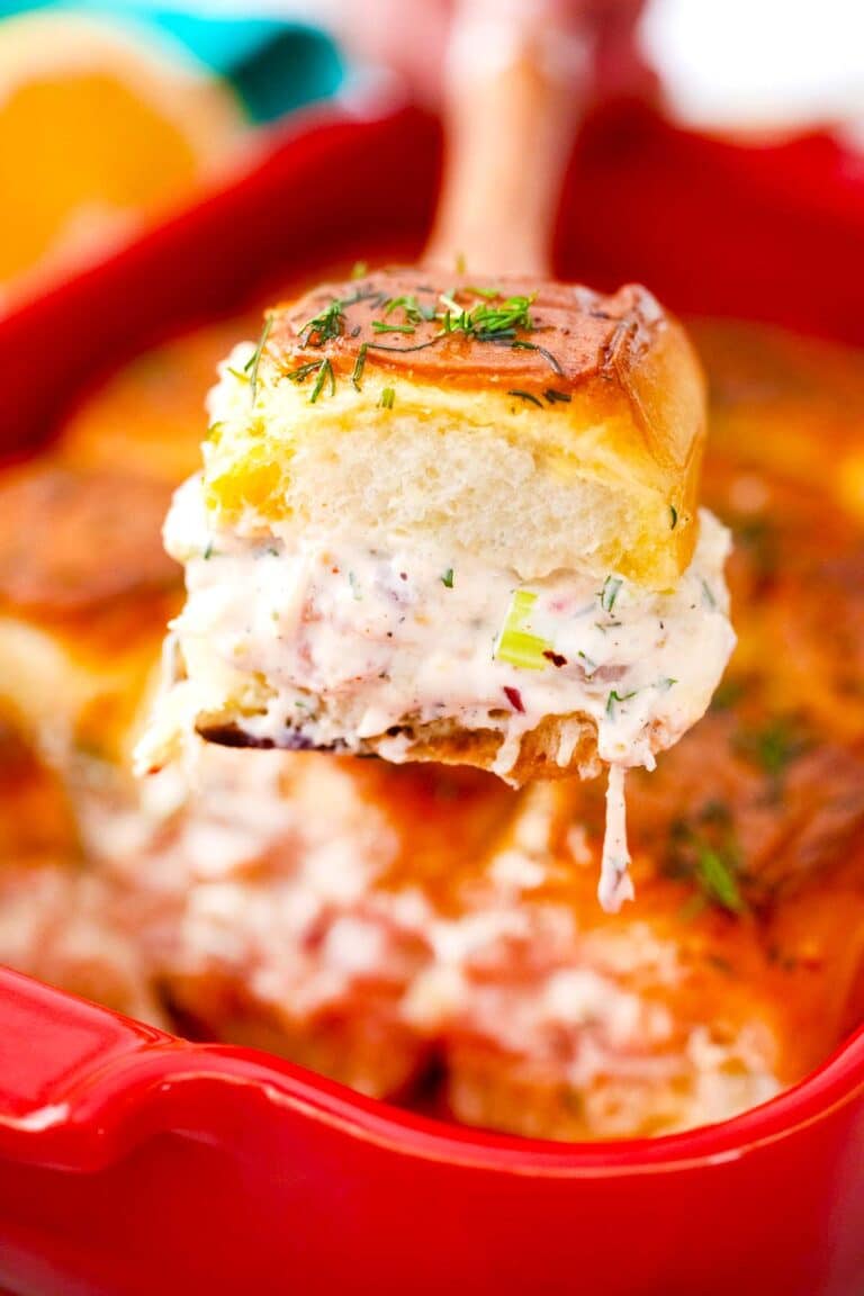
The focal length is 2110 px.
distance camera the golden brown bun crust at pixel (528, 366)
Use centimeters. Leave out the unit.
25
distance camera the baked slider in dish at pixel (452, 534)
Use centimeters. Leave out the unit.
25
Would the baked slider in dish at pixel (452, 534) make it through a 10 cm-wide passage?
Yes
